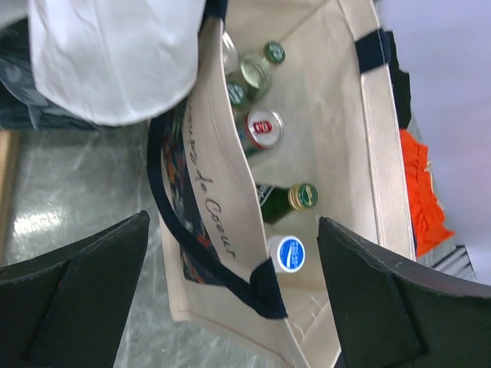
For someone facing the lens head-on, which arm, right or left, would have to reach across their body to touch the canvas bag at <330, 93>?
right

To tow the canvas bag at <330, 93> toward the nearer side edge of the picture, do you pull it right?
yes

